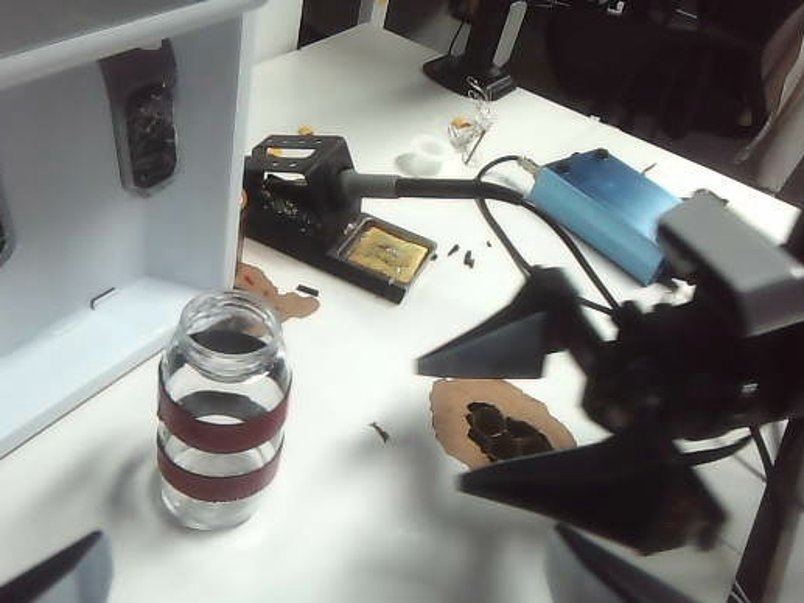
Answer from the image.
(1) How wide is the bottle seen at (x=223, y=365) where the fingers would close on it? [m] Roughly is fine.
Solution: 0.06 m
